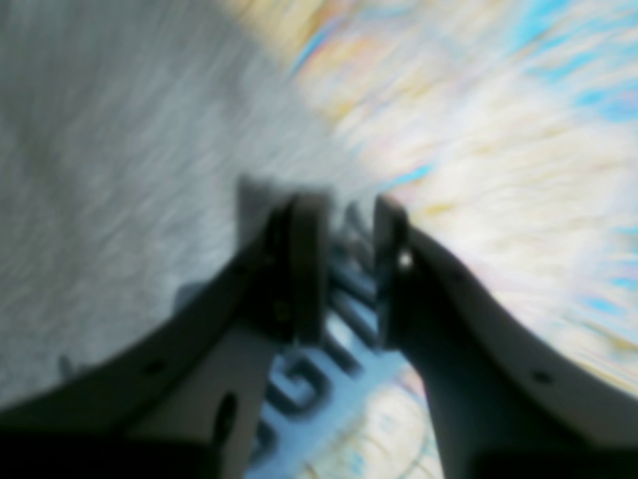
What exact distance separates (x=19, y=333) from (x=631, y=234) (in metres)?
0.309

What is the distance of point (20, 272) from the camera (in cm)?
18.4

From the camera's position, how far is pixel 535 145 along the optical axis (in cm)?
17.1

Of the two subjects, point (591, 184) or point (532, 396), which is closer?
point (532, 396)

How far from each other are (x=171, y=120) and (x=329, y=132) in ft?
0.243

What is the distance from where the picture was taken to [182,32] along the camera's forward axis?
0.562 feet

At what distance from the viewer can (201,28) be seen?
0.171m

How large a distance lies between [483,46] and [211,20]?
0.419 feet

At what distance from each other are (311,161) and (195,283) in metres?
0.081

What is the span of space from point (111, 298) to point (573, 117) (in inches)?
9.56

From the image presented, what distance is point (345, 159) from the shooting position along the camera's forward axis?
0.175 meters

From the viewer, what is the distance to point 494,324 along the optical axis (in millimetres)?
65

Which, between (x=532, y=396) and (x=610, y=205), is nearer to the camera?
(x=532, y=396)

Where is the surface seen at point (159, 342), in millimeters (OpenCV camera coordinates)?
(-28, 18, 65)

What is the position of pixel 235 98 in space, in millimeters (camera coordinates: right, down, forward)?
(-39, -66, 174)

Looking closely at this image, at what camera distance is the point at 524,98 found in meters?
0.170

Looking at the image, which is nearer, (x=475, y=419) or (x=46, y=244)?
(x=475, y=419)

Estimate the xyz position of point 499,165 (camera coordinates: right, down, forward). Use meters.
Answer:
(0.089, -0.036, 0.173)

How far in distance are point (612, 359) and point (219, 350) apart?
0.211 m

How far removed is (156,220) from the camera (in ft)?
0.591

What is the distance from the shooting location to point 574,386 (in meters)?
0.050
